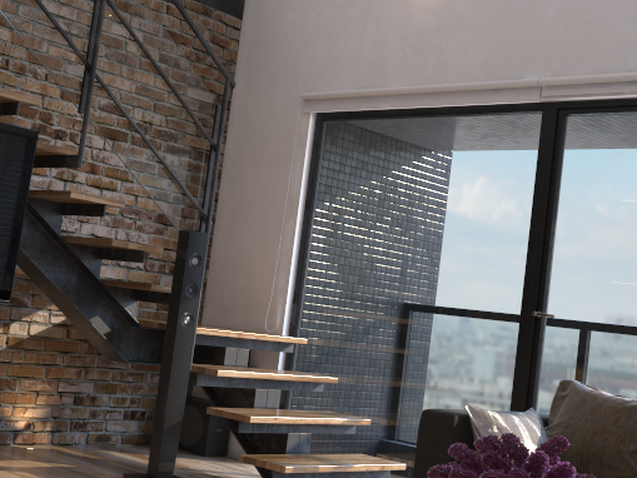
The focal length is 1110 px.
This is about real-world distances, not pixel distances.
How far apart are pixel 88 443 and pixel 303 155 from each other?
2.03 metres

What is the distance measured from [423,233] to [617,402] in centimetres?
183

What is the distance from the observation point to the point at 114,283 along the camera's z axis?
221 inches

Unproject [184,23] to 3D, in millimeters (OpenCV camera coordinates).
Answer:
(-800, -1291, 6637)

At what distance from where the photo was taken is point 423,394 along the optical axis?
5.71 metres

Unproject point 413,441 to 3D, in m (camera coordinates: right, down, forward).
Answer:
(0.49, 1.04, 5.71)

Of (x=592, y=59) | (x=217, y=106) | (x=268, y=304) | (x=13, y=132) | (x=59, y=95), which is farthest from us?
(x=268, y=304)

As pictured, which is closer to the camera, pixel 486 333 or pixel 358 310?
pixel 486 333

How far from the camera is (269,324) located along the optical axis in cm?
644

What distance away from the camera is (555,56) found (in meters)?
5.37

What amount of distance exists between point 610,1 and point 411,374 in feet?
6.95

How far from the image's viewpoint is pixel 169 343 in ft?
17.4

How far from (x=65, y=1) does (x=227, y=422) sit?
228 centimetres

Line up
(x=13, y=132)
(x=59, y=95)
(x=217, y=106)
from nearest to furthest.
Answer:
(x=13, y=132)
(x=217, y=106)
(x=59, y=95)

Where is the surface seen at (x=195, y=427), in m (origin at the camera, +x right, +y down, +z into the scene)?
(-0.71, 1.09, 6.44)

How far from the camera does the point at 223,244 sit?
22.3 feet

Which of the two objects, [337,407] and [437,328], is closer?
[437,328]

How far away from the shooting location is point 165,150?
17.5 ft

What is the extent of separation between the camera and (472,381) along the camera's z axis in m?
5.52

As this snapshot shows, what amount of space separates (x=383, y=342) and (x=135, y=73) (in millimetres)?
1937

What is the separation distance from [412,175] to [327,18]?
1.17 meters

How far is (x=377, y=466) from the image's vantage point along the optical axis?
215 inches

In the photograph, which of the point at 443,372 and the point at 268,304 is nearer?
the point at 443,372
